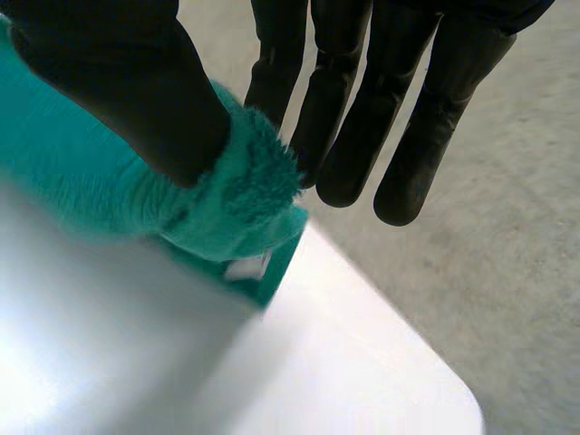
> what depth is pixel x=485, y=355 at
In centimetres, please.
61.4
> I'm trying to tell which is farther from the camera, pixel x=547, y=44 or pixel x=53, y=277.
pixel x=547, y=44
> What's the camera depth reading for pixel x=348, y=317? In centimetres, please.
58.5
